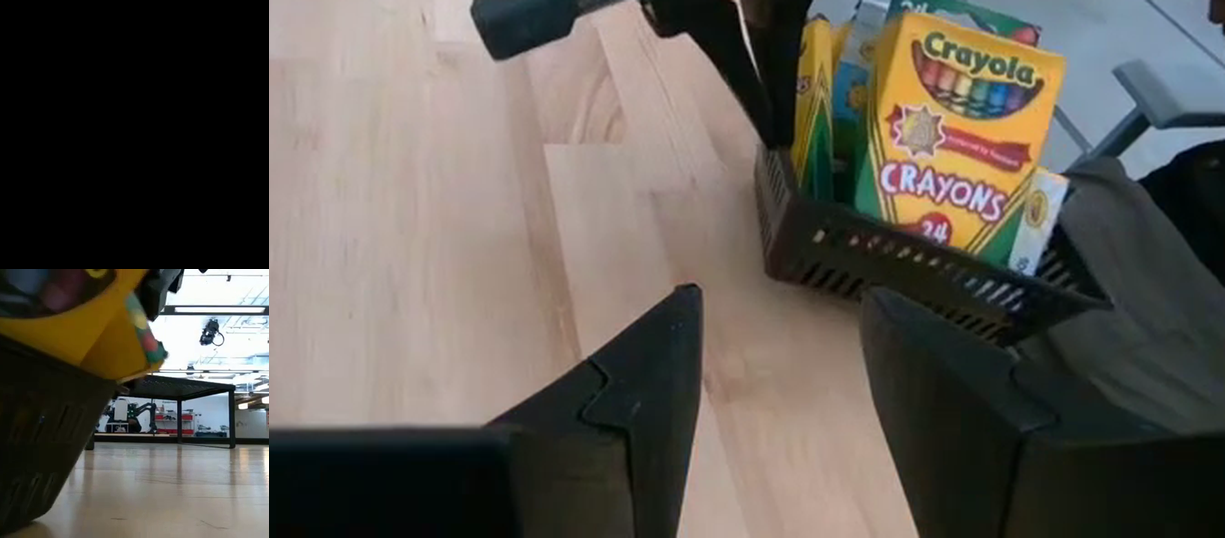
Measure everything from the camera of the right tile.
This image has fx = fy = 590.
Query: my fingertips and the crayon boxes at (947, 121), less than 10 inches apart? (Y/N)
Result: Y
